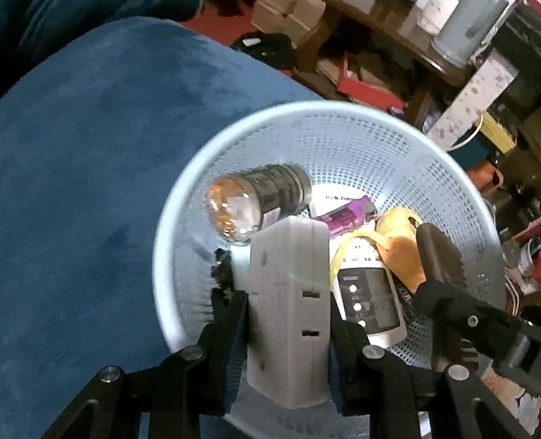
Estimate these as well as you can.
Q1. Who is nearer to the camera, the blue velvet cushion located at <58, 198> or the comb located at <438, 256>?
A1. The comb.

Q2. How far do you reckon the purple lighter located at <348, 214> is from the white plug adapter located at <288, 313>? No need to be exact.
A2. Approx. 14 cm.

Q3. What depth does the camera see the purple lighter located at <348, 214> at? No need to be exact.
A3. Approx. 21 cm.

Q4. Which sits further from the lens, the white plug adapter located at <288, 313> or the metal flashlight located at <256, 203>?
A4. The metal flashlight.

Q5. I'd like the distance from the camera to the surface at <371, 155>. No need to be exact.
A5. Approx. 24 cm.

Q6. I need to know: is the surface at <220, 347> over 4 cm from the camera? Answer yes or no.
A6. Yes.

